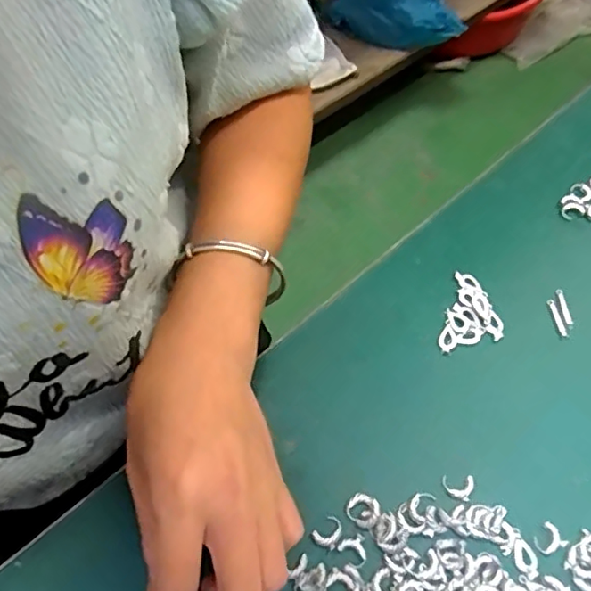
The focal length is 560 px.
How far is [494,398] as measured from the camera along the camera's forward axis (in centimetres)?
29.7

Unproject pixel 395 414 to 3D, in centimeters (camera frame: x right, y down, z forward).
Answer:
(5.2, 6.2, 29.4)

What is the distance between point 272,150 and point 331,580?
235 millimetres

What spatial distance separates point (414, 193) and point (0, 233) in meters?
1.223

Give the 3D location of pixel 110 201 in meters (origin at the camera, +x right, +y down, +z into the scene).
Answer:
(-0.067, -0.034, 0.203)

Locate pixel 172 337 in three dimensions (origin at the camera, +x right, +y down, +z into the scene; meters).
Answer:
(-0.058, 0.020, 0.266)

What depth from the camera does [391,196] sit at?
132.6 centimetres

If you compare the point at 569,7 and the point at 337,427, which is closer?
the point at 337,427

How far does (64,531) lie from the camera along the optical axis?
0.272 metres

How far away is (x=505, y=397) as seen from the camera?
0.977 ft

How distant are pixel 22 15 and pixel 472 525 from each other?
0.889 feet

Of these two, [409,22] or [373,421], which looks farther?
[409,22]

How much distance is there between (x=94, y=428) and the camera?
11.91 inches

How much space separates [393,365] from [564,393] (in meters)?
0.092

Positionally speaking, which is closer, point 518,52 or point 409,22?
point 409,22

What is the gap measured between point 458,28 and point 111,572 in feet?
3.895

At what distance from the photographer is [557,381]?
30.2 centimetres

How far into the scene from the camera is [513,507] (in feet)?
0.877

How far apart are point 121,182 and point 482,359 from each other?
21.1 centimetres

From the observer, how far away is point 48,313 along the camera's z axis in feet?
0.671

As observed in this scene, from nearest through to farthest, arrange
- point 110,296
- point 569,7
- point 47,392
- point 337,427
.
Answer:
1. point 110,296
2. point 47,392
3. point 337,427
4. point 569,7

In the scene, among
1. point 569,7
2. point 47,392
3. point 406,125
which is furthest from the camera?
point 569,7

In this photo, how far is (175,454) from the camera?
22.3 cm
